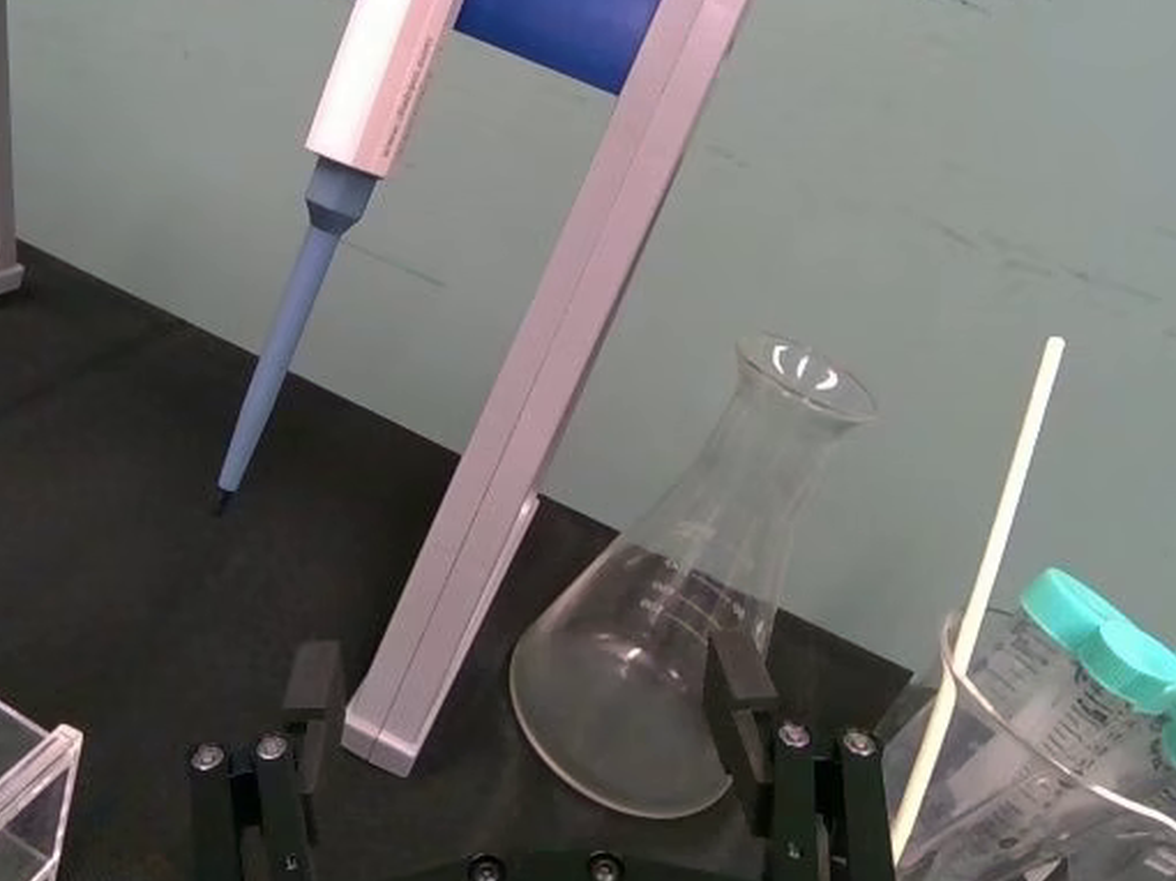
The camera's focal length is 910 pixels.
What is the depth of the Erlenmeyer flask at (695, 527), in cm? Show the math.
Real span ≈ 15.7 cm
Edges: (590, 796), (771, 337)
Apparent span = √((771 - 590)² + (796 - 337)²) = 493 px
Depth = focal length × real span / apparent span = 910 × 15.7 / 493 = 29.0 cm
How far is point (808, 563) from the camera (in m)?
0.68
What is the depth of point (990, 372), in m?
0.60
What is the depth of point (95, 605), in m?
0.30
